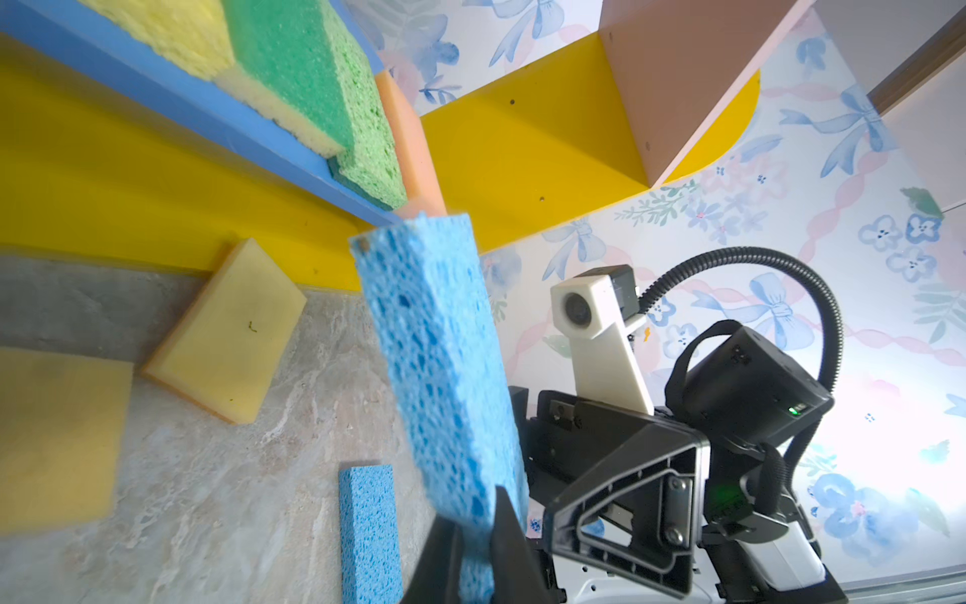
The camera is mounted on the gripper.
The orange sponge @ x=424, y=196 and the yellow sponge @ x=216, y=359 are 7.1 in apart.
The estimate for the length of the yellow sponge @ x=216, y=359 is 4.5 in.
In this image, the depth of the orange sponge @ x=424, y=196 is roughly 10.4 in.
